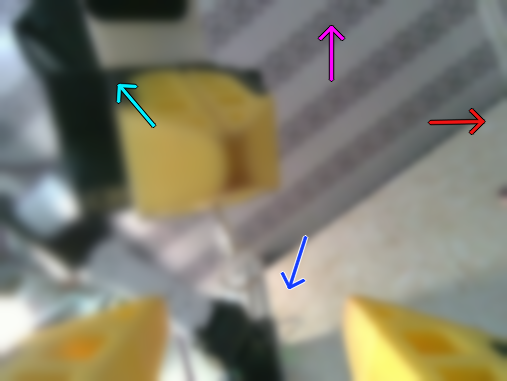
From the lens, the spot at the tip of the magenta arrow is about 25in away.
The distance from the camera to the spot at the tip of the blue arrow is 25in.
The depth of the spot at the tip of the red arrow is 25in.
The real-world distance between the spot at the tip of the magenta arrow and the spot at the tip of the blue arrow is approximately 21in.
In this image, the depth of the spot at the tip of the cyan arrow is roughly 4in.
